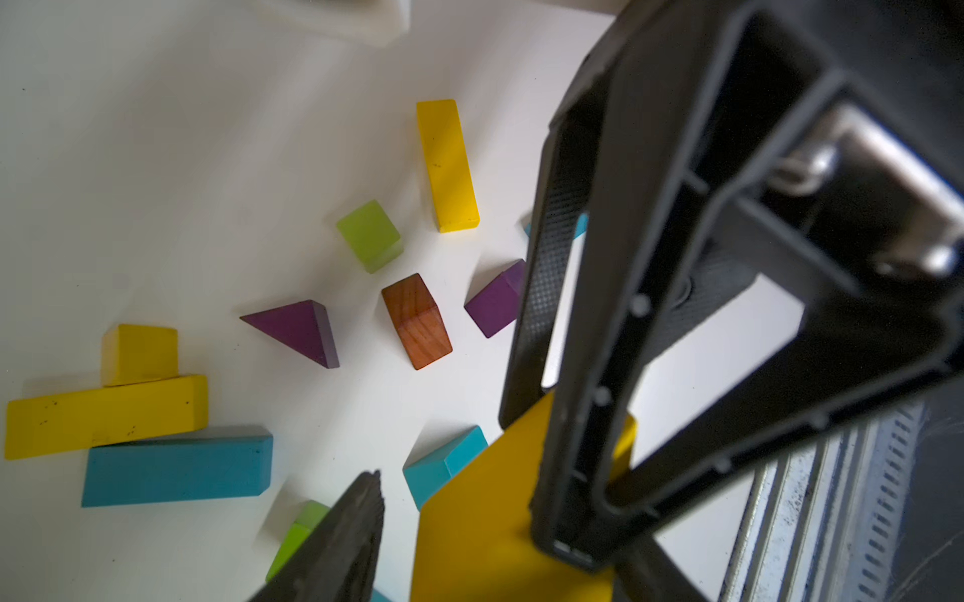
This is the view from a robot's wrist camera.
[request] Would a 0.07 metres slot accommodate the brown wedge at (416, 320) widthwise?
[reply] yes
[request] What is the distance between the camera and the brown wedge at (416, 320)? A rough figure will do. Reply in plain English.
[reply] I'd say 0.21 metres.
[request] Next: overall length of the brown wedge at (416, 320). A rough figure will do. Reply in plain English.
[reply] Best guess, 0.06 metres.
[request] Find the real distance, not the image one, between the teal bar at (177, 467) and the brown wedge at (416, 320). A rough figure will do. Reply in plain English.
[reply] Roughly 0.16 metres in a straight line.
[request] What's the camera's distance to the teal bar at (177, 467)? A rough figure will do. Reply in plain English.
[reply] It's roughly 0.19 metres from the lens.
